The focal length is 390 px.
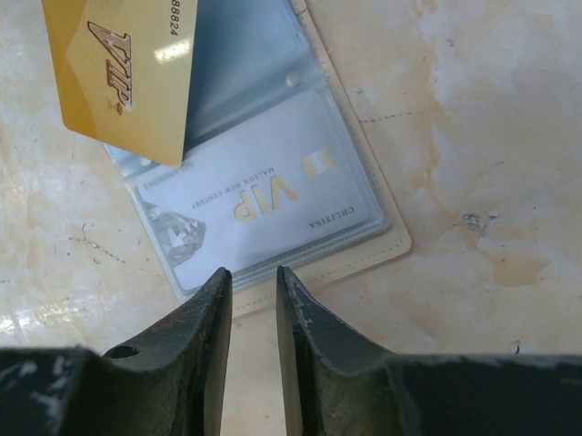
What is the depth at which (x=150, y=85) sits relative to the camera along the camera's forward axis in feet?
0.453

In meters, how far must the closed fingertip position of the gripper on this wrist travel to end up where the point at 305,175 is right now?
0.043

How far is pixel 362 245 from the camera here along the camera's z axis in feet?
0.546

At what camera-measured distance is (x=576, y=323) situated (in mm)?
163

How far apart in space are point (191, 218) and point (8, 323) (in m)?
0.137

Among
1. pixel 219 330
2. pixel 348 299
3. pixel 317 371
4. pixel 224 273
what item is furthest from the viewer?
pixel 348 299

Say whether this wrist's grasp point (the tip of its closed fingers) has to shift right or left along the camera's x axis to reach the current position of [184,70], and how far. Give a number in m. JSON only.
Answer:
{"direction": "left", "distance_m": 0.022}

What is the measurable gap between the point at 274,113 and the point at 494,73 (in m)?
0.081

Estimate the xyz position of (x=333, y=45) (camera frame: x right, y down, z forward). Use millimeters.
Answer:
(16, -66, 153)

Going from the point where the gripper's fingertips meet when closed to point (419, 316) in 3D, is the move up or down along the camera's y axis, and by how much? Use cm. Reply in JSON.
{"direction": "down", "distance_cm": 2.1}

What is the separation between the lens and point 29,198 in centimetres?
18.8

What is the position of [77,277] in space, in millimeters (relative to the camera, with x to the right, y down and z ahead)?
(-110, 31, 193)

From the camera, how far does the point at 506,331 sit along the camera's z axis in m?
0.168

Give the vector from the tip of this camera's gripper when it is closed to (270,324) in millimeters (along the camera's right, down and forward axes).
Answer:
(5, 28, 35)

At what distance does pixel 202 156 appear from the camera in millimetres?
159

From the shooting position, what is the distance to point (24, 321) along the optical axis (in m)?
0.205

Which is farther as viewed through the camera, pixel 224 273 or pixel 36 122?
pixel 36 122

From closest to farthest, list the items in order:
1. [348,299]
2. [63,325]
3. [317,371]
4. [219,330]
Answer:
[317,371] → [219,330] → [348,299] → [63,325]

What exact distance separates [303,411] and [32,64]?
0.620ft

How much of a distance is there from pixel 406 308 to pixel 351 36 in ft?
0.370

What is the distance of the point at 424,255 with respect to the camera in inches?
6.52

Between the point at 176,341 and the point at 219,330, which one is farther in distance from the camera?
the point at 219,330

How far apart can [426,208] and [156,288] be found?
0.422 feet

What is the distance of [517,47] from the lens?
0.144 m

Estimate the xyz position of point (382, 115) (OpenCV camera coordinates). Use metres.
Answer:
(0.035, -0.040, 0.156)

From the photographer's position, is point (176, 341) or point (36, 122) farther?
point (36, 122)

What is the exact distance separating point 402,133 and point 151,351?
0.124 m
